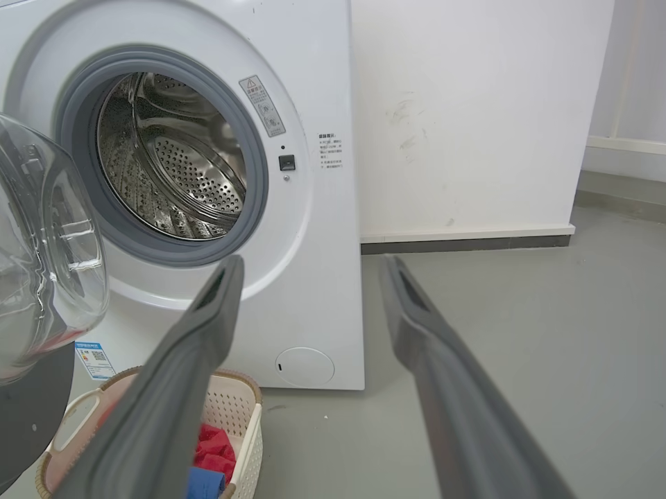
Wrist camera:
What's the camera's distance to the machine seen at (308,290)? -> About 56.7 cm.
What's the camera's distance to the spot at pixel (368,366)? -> About 77.1 cm.
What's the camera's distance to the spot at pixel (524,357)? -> About 76.5 cm.
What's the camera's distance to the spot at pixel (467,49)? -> About 90.2 cm.
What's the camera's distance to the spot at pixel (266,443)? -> About 62.5 cm.
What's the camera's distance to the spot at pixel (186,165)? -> About 86.1 cm.
